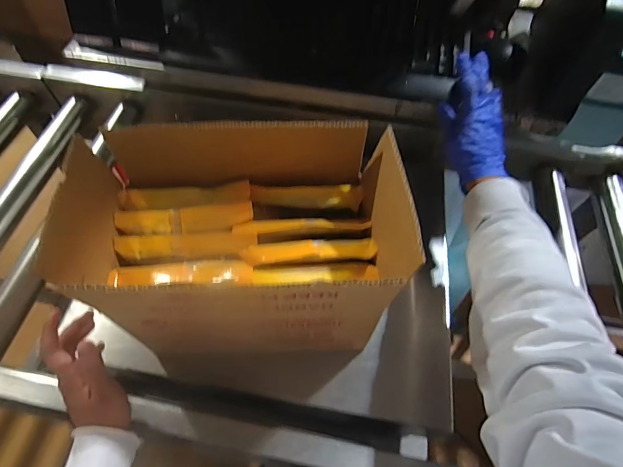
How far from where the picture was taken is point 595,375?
0.859 ft

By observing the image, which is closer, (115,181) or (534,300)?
(534,300)

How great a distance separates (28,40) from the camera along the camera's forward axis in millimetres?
862

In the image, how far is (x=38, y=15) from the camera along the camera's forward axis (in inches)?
31.34

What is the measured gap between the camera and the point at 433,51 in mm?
540

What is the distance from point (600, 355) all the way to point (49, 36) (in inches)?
43.75

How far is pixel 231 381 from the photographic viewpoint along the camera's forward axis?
52.1 cm

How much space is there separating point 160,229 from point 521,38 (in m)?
0.621

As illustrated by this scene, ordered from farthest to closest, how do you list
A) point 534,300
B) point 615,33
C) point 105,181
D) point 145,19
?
1. point 145,19
2. point 615,33
3. point 105,181
4. point 534,300

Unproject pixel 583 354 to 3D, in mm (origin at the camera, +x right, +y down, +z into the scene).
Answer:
(193, 86, 274)

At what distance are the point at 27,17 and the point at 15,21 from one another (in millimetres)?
43

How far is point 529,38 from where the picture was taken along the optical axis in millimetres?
601

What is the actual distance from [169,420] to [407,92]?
511mm

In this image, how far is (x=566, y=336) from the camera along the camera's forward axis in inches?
11.38

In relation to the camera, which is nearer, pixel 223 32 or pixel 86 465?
pixel 86 465

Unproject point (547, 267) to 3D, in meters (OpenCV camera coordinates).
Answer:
(0.214, 0.031, 0.350)

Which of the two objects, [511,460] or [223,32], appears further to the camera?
[223,32]

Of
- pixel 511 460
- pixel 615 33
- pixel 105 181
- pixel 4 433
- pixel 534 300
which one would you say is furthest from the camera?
pixel 4 433

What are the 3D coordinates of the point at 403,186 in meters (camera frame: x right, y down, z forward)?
(0.081, -0.041, 0.334)

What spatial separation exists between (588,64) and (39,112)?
0.927 meters

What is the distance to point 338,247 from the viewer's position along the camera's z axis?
15.50 inches

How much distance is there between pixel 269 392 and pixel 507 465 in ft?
1.065

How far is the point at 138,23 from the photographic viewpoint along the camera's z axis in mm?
552
